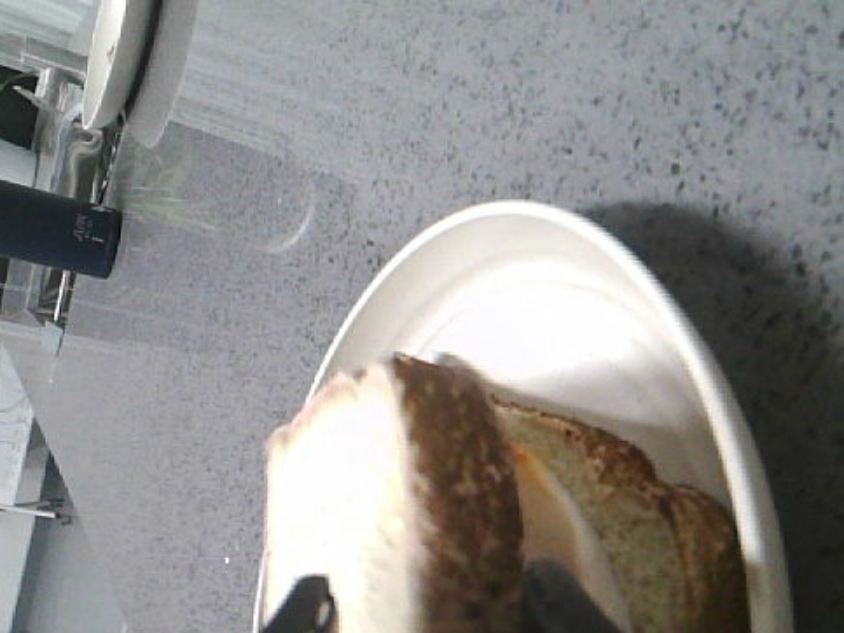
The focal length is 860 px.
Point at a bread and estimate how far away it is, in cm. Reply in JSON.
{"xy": [666, 537], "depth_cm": 14.9}
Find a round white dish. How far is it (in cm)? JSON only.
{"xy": [523, 289], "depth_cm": 21.6}
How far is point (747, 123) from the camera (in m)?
0.179
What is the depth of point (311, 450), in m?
0.146
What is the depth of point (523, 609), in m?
0.107
